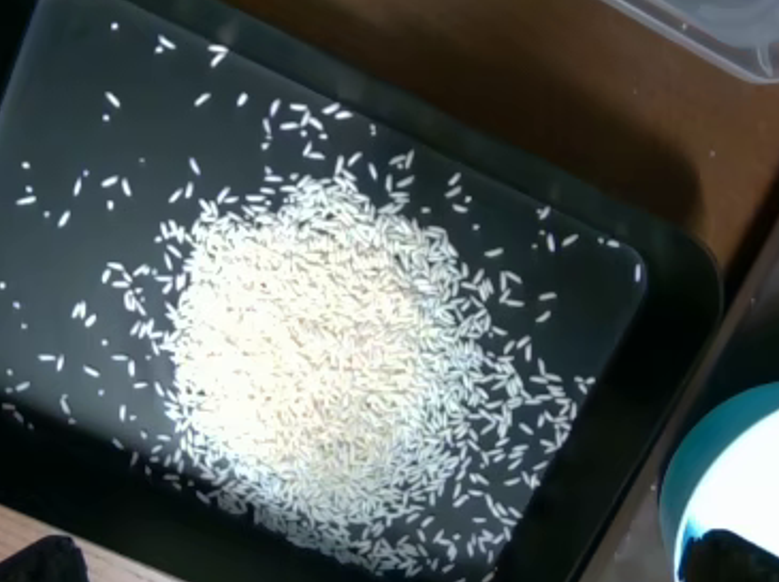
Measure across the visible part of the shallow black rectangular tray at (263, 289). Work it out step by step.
Physical span ≈ 19.1 cm
Edges: (150, 563), (355, 71)
Span in pixels = √((355 - 150)² + (563 - 71)²) = 533 px
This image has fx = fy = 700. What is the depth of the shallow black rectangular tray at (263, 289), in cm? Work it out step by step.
Distance = focal length × physical span / span in pixels = 700 × 19.1 / 533 = 25.1 cm
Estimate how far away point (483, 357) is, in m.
0.269
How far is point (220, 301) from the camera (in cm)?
26.5
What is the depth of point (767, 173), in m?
0.258
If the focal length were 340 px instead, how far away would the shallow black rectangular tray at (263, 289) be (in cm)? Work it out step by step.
Distance = focal length × physical span / span in pixels = 340 × 19.1 / 533 = 12.2 cm
